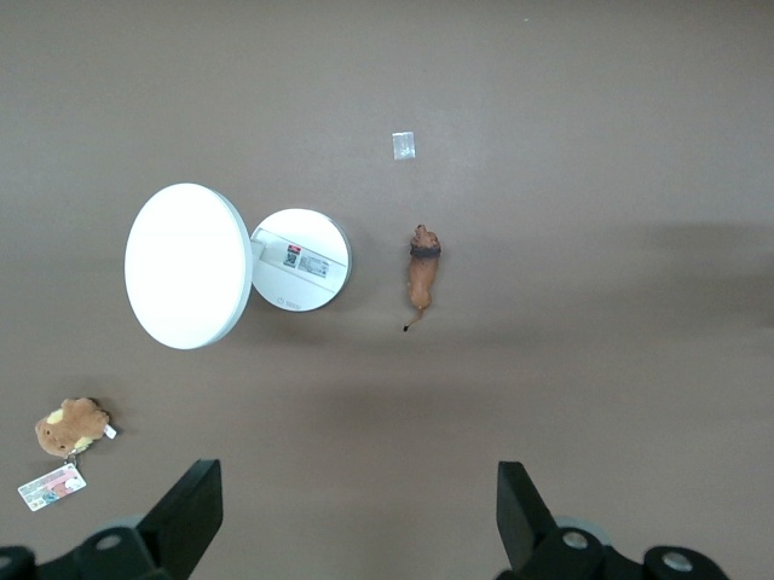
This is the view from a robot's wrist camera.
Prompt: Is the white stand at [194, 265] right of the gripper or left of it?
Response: left

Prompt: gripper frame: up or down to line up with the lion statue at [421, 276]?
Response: up

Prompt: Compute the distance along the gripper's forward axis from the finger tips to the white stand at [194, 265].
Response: ~168 millimeters

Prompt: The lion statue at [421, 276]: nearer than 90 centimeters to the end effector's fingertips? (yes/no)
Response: yes

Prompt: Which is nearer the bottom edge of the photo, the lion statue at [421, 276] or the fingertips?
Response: the fingertips

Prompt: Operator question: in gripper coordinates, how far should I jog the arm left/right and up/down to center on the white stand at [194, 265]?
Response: left by 127 millimeters; up by 69 millimeters

